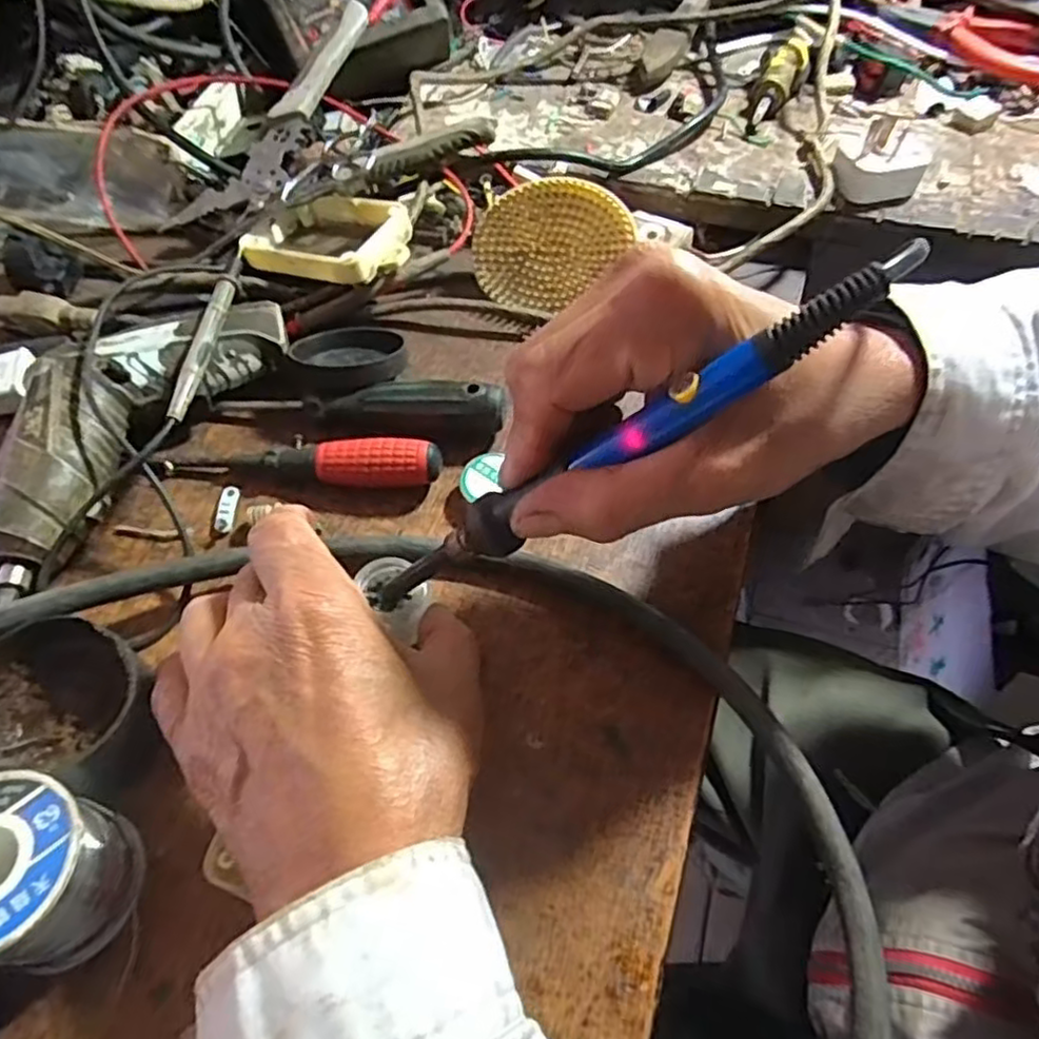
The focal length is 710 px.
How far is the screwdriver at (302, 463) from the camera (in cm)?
34.1
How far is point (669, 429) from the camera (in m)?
0.220
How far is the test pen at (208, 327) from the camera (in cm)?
34.4
